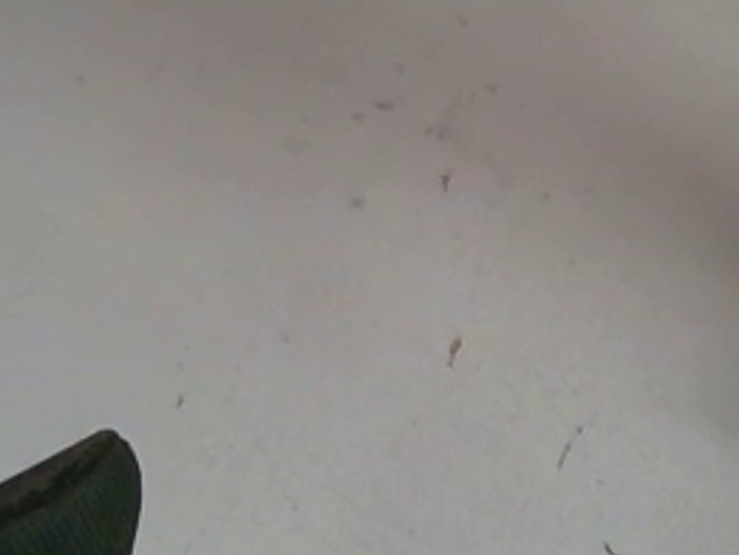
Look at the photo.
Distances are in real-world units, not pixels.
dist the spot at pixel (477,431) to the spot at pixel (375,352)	1.8 inches
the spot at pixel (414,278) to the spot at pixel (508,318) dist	1.5 inches
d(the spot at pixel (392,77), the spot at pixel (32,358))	6.3 inches
